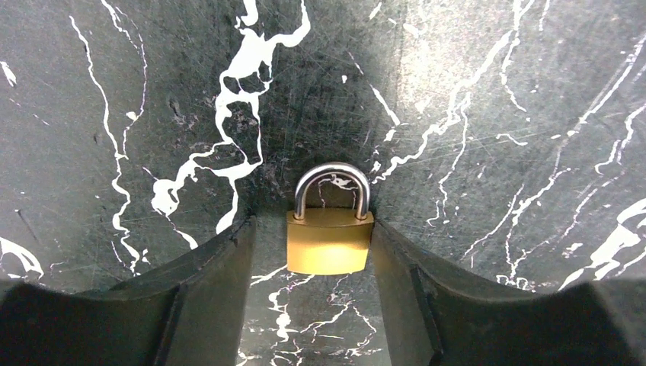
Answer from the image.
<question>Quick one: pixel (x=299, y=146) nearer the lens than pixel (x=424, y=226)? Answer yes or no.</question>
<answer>yes</answer>
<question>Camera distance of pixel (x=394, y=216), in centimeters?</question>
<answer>about 14.9 centimetres</answer>
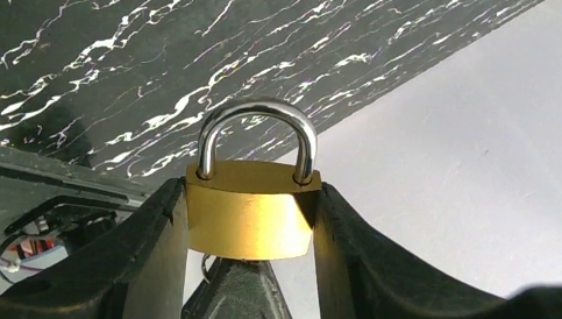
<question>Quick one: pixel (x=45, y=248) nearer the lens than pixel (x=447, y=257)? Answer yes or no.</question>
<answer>yes</answer>
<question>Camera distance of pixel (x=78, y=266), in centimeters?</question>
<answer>about 8.4 centimetres</answer>
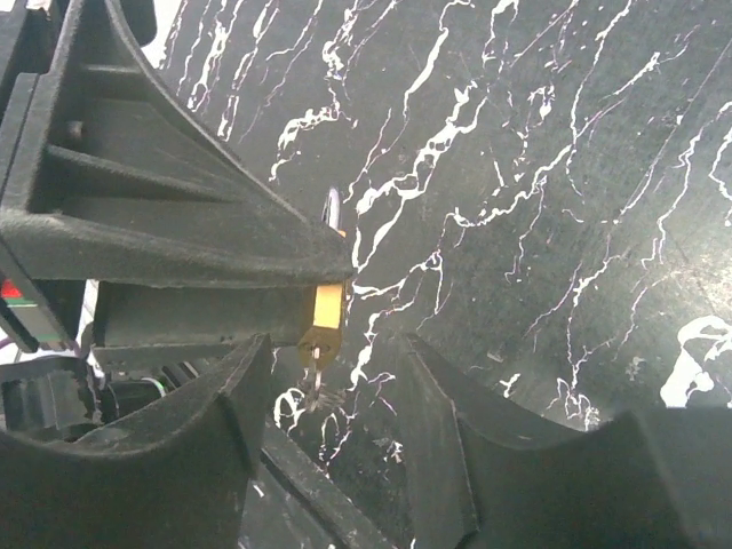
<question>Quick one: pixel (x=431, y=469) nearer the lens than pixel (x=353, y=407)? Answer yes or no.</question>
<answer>yes</answer>
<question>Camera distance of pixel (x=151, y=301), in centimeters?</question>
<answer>about 15.7 centimetres</answer>
